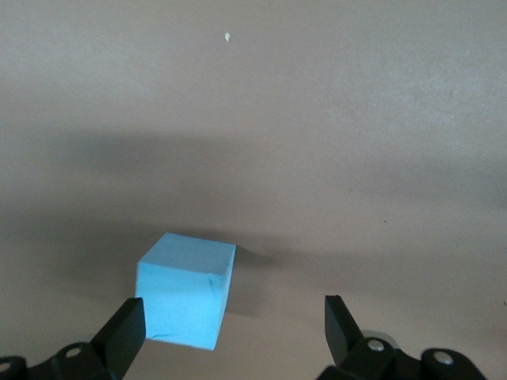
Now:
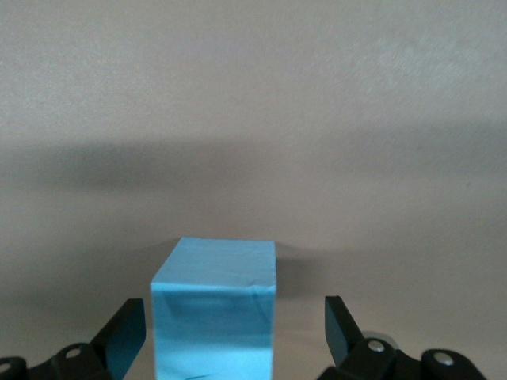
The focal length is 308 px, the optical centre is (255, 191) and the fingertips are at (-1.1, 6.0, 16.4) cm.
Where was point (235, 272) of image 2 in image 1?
[201, 261]
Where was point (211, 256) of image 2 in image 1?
[185, 248]
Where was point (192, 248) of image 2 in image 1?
[172, 242]
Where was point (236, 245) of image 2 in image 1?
[207, 242]
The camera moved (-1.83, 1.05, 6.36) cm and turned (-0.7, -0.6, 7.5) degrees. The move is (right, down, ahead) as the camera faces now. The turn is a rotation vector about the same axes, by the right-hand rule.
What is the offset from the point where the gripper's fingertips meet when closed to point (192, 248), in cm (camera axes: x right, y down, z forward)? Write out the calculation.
Same point in image 1: (172, 242)
Lens distortion: small
Corrected for the turn = (172, 242) rotated by (0.7, 0.6, -7.5) degrees = (183, 248)
Parallax in x = 183 - 192 = -9 px, too small to triangulate
Depth by eye: about 18.4 cm
Right of the camera = (x - centre x) * depth / focal length = (192 - 255) * 18.4 / 308 = -3.8 cm
Down from the camera = (y - centre y) * depth / focal length = (248 - 191) * 18.4 / 308 = 3.4 cm
Offset = (right, down, depth) - fingertips = (-3.8, 3.4, 18.4) - (-1.1, 6.0, 16.4) = (-2.7, -2.6, 2.0) cm
Between the fingers? no
